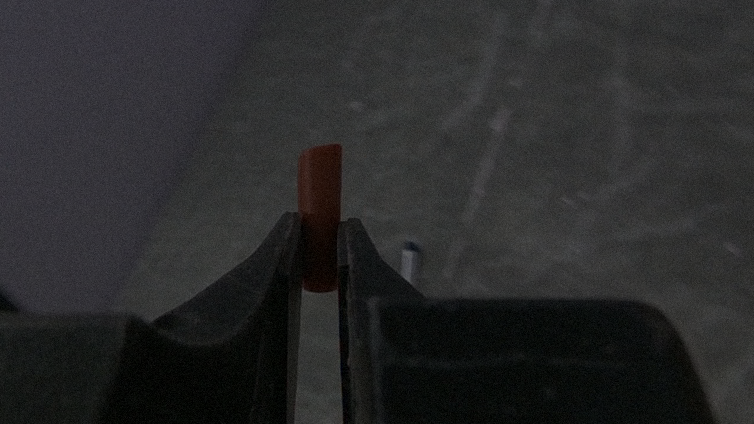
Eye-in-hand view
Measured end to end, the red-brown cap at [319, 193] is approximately 0.041 m.
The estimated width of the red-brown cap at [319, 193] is 0.011 m.
